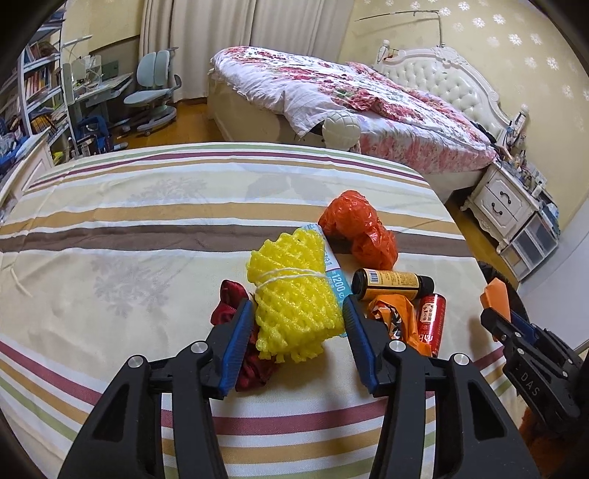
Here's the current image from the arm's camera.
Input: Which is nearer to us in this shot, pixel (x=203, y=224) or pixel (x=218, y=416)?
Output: pixel (x=218, y=416)
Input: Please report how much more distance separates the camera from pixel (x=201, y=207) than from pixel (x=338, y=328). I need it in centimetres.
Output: 9.4
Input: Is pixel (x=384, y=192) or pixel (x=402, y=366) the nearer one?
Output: pixel (x=402, y=366)
